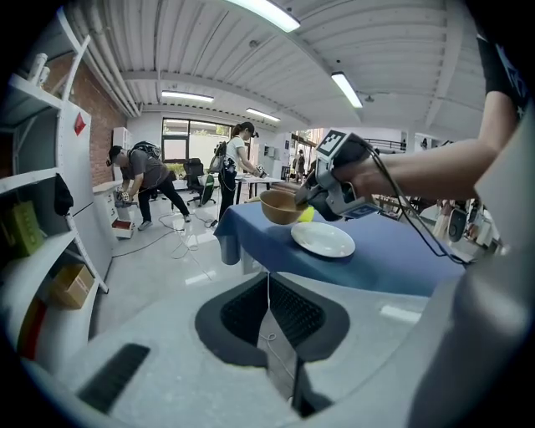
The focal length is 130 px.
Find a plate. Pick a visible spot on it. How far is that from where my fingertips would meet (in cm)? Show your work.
Where the fingertips would meet: pixel (276, 269), depth: about 11.0 cm
Plate: pixel (323, 240), depth: about 26.9 cm
Forward = object depth - fingertip depth = 26.9 - 11.0 = 15.9 cm
Right of the fingertips: about 11.7 cm
Down from the fingertips: about 1.3 cm
Distance = sqrt(forward^2 + right^2 + down^2) = sqrt(15.9^2 + 11.7^2 + 1.3^2) = 19.8 cm
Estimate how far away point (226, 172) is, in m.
1.439
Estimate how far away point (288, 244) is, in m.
0.260
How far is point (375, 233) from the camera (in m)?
0.331
